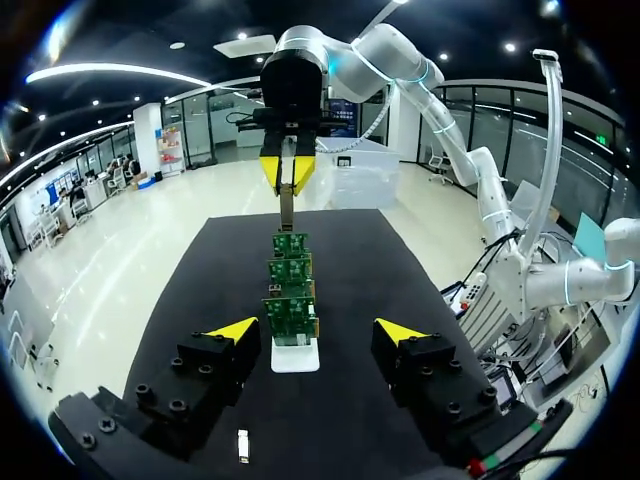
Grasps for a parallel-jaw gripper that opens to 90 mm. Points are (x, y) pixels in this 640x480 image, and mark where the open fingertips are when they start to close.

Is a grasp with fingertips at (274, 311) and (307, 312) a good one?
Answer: No

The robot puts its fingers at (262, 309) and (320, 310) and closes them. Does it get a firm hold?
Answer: Yes

